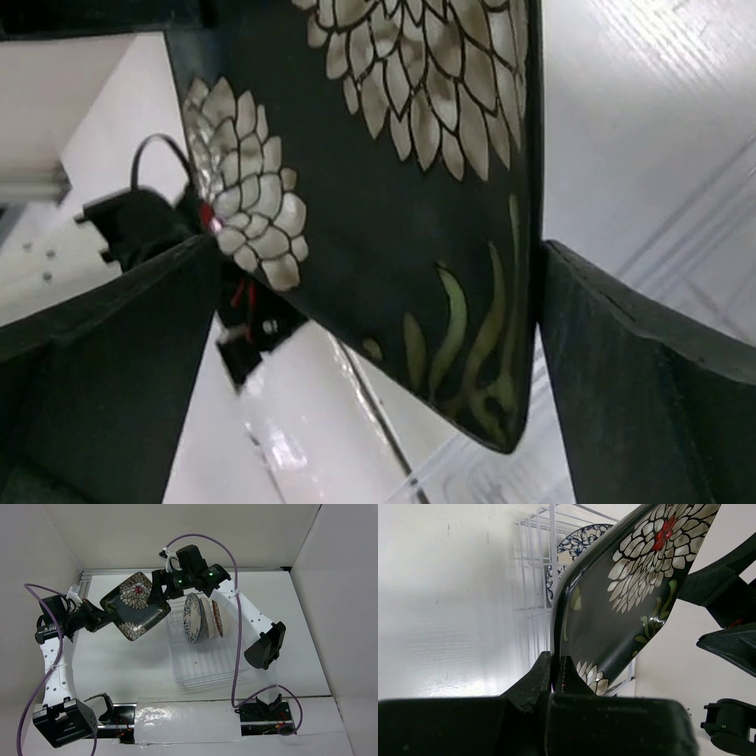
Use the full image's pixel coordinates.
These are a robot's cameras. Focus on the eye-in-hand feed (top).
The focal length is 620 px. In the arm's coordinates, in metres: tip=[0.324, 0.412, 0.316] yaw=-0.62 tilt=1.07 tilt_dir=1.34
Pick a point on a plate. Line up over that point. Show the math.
Plate: at (384, 33)
Going straight down, the gripper lands at: (436, 245)
Offset right in the image ~ -0.008 m
Offset up in the image ~ 0.057 m
Image right, in the arm's axes = (cos(yaw), sin(yaw)) = (cos(-0.62), sin(-0.62)) = (0.814, -0.581)
Image up, in the arm's axes = (-sin(yaw), cos(yaw)) = (0.581, 0.814)
Move = offset right * image right + offset up * image up = -0.008 * (0.814, -0.581) + 0.057 * (0.581, 0.814) = (0.027, 0.051) m
Goal = tip + move = (0.324, 0.412) + (0.027, 0.051) = (0.351, 0.463) m
Distance to move = sqrt(0.027**2 + 0.051**2) = 0.058 m
Lined up before moving (within 0.02 m)? 0.058 >= 0.02, so no
